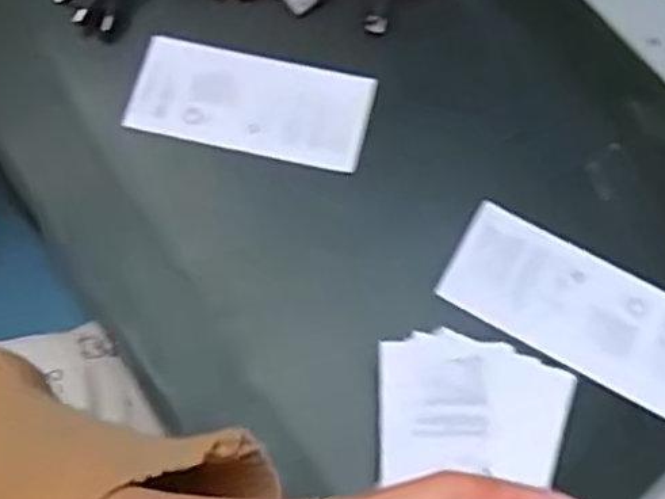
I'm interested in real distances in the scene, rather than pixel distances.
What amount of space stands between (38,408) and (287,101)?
7.49 inches

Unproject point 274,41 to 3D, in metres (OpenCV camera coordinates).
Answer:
(-0.031, -0.111, 0.430)

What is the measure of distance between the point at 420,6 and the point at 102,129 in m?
0.182

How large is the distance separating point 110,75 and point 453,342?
8.83 inches

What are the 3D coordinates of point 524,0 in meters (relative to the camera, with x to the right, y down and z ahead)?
(0.105, -0.135, 0.436)

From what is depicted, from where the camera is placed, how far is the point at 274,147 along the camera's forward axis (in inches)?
16.16

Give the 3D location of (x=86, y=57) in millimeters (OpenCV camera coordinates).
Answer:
(-130, -101, 426)

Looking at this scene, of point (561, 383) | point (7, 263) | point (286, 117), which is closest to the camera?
point (561, 383)

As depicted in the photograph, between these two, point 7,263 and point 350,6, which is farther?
point 7,263

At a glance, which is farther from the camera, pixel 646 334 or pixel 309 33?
pixel 309 33

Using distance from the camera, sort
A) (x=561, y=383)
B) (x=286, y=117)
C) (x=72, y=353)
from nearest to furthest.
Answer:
(x=561, y=383)
(x=286, y=117)
(x=72, y=353)

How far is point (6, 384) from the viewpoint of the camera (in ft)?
1.080

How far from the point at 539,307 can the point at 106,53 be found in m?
0.258

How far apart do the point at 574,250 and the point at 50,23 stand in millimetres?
298

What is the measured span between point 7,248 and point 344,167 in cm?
91.5

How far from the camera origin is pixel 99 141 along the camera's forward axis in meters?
0.418

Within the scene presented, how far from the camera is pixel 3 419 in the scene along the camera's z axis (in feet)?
1.055

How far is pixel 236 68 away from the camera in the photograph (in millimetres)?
425

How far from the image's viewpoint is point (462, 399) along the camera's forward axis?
13.61 inches

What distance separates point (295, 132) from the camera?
0.410 meters

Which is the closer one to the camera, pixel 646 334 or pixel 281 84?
pixel 646 334

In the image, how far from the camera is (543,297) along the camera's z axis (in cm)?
38.5

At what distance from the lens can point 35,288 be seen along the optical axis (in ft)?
3.842
